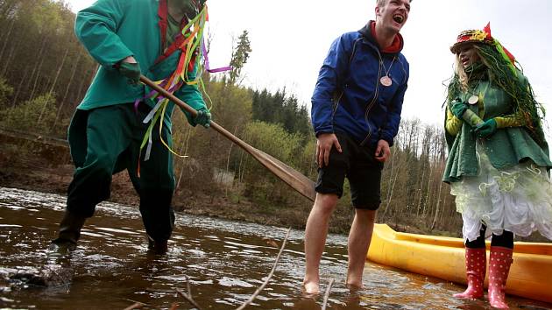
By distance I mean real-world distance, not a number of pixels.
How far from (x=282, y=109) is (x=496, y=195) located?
138 ft

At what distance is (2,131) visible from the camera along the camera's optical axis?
57.0 feet

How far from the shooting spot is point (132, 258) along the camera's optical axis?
7.69 feet

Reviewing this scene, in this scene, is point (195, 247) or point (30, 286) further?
point (195, 247)

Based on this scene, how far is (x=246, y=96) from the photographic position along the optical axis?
97.0 ft

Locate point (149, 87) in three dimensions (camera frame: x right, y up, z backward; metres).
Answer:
(-0.84, 0.45, -2.53)

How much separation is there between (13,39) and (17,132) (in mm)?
14298

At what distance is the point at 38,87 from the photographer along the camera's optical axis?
30719 mm

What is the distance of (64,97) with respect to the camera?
29844 millimetres

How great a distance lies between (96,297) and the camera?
138cm

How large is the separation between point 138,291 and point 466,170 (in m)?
2.28

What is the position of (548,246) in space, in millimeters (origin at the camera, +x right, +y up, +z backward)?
(2136, -717, -2979)

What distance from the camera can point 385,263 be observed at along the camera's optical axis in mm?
4797

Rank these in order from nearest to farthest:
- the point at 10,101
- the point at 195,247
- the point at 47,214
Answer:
1. the point at 195,247
2. the point at 47,214
3. the point at 10,101

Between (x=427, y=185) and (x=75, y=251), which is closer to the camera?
(x=75, y=251)

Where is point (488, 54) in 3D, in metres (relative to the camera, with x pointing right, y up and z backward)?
(1.58, 0.74, -2.82)

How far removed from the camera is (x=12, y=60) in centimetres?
2889

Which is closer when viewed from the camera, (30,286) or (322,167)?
(30,286)

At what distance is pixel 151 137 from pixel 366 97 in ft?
4.89

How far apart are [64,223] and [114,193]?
14.7 meters

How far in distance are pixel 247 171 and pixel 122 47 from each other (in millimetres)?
25740

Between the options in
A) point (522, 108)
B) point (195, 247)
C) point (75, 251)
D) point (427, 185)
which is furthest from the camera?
point (427, 185)

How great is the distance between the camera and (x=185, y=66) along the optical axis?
275 cm
